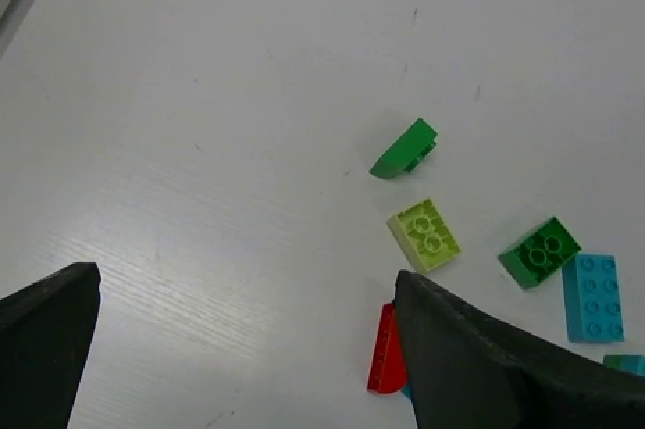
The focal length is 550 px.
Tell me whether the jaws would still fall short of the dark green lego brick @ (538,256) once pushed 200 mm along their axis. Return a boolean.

False

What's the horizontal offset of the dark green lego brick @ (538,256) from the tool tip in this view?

Right: 0.208 m.

